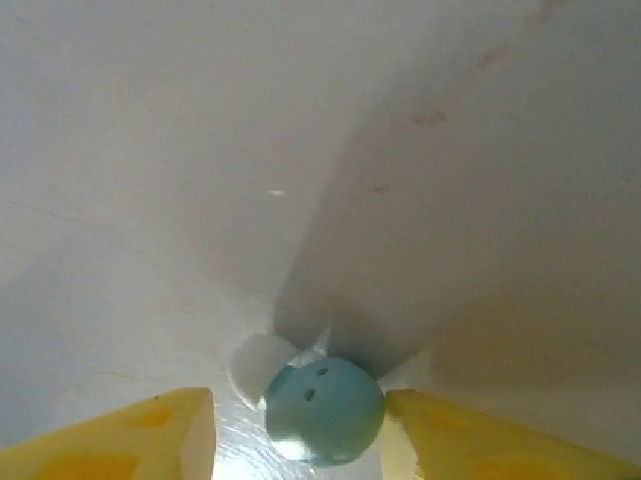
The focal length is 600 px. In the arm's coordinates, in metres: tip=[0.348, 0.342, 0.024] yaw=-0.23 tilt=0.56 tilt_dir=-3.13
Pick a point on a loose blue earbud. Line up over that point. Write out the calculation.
Loose blue earbud: at (324, 410)
Going straight down, the gripper lands at: (298, 416)
Error right in the image ≈ 0.005 m
Error up in the image ≈ 0.008 m
Image right, in the arm's axes = (cos(yaw), sin(yaw)) = (cos(-0.23), sin(-0.23)) = (0.974, -0.228)
Image up, in the arm's axes = (-sin(yaw), cos(yaw)) = (0.228, 0.974)
Move = error right × image right + error up × image up = 0.005 × (0.974, -0.228) + 0.008 × (0.228, 0.974) = (0.007, 0.007) m
Target = tip + move = (0.348, 0.342) + (0.007, 0.007) = (0.355, 0.349) m
Distance to move = √(0.007² + 0.007²) = 0.010 m
Lined up before moving (within 0.02 m)? 0.010 < 0.02, so yes
